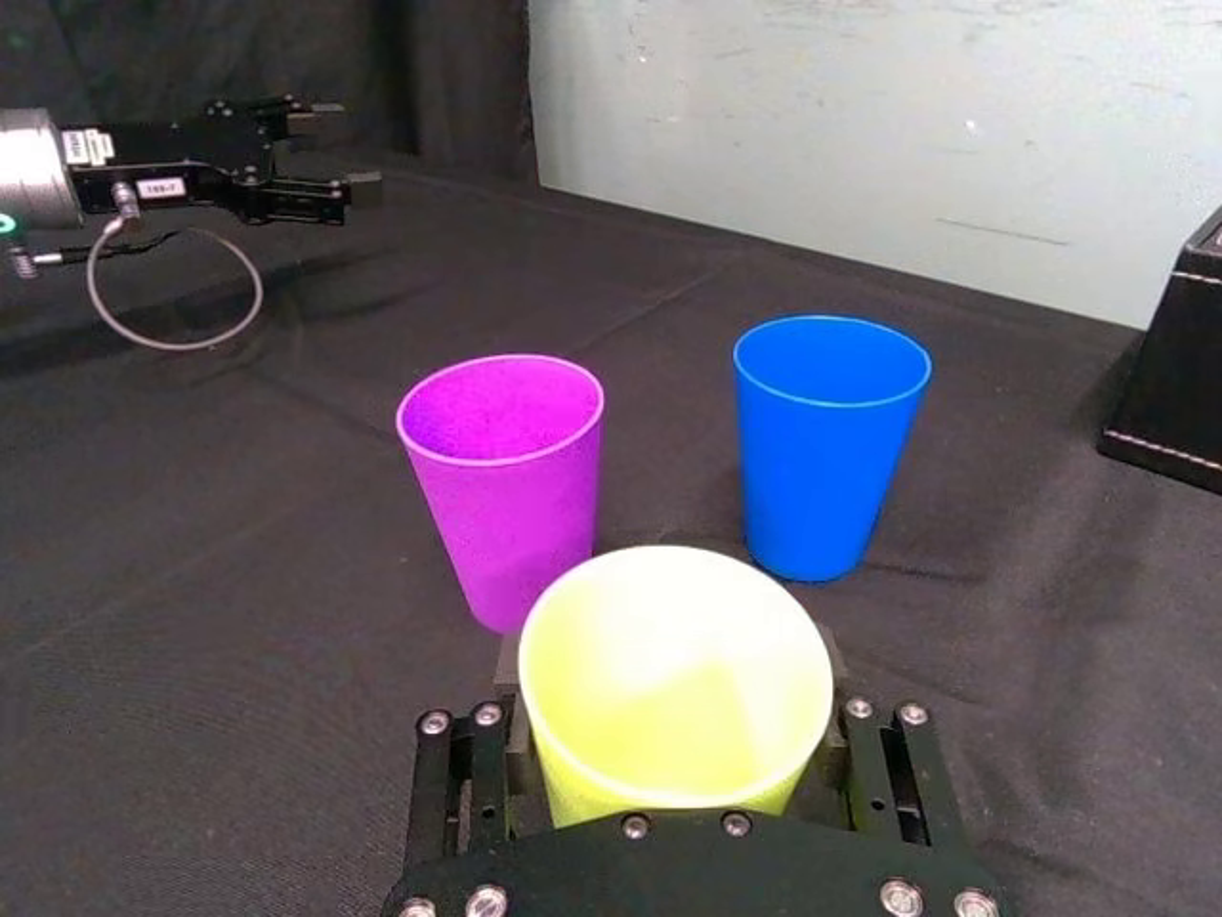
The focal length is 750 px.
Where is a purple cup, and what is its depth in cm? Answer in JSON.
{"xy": [499, 430], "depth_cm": 26.8}
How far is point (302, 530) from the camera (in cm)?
31.4
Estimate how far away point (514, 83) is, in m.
0.88
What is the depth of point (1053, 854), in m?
0.20
